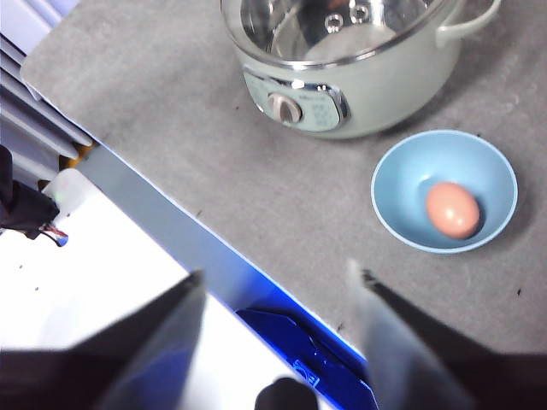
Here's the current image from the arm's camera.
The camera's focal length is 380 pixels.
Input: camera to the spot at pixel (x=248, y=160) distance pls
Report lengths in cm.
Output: 48.8 centimetres.
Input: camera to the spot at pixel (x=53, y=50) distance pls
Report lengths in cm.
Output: 70.7 centimetres.
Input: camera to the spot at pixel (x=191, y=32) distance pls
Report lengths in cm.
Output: 61.6 centimetres.
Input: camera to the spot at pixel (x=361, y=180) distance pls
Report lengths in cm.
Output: 43.2 centimetres.
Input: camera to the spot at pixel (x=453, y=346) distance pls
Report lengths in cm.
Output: 8.3 centimetres.
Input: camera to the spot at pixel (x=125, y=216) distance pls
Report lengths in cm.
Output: 51.5 centimetres.
